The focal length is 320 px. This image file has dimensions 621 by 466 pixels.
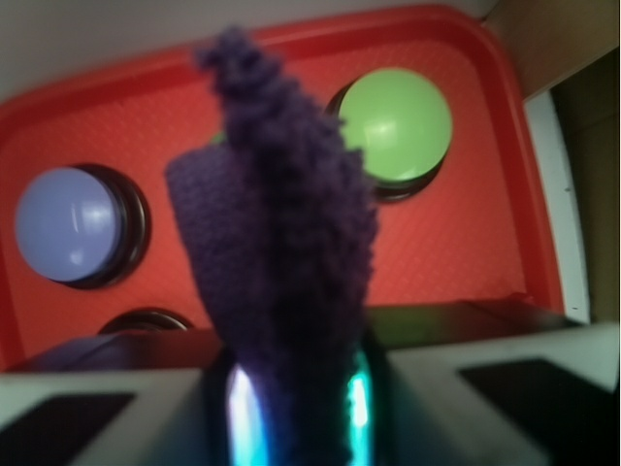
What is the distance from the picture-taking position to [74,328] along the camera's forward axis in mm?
221

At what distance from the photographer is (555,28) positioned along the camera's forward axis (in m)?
0.170

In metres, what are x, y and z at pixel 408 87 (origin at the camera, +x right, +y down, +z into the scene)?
(0.069, -0.091, 0.190)

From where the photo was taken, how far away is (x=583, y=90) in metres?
0.212

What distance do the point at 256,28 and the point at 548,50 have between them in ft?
0.626

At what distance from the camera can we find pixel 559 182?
232 millimetres

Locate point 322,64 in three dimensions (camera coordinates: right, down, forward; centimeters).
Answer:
(2.0, -12.4, 22.5)

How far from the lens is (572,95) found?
220 millimetres

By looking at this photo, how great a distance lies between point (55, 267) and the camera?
0.191 meters

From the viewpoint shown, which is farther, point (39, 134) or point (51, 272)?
point (39, 134)

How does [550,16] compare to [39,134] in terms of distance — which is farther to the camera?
[39,134]

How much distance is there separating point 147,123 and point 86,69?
5.8 centimetres

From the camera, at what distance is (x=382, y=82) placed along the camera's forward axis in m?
0.190

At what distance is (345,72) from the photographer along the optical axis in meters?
0.225

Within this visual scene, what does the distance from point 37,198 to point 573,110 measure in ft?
1.259

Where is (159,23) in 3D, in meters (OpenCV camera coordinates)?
(-0.086, -0.136, 0.194)

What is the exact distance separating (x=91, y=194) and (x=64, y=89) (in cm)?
8.9

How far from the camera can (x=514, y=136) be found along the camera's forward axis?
21.6 centimetres

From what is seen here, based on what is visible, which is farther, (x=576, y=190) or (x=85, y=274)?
(x=576, y=190)

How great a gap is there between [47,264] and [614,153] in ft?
1.277

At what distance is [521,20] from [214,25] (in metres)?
0.205
